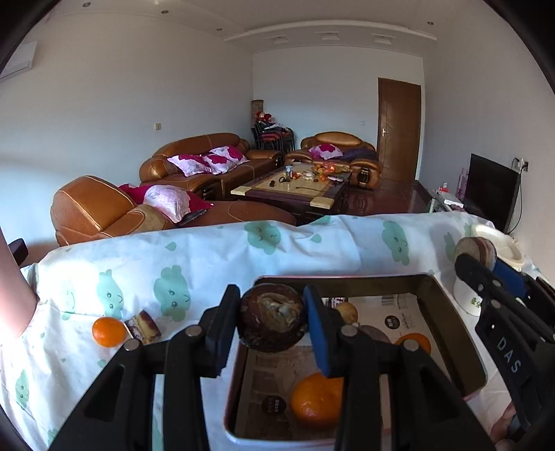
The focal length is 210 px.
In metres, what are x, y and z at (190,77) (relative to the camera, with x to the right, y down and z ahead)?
(-1.208, -2.391, 2.337)

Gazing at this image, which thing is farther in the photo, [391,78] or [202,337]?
[391,78]

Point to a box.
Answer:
(447, 312)

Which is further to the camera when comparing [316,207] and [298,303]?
[316,207]

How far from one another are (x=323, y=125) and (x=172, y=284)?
14.137 ft

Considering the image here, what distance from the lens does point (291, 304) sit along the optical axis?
0.330 ft

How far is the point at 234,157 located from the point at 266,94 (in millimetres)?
2198

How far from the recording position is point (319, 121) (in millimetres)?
3685

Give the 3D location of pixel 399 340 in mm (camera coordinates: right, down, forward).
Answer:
(112, 90, 144)

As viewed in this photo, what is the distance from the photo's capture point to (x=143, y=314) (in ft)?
0.56

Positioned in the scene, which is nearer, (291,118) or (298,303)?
(298,303)

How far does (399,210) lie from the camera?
100.02 inches

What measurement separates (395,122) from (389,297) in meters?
4.35

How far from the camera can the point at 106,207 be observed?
834 mm

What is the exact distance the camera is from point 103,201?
0.84 meters

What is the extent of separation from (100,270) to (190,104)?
3250 mm

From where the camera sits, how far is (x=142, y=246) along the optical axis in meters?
0.23

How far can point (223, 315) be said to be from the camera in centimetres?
8.8
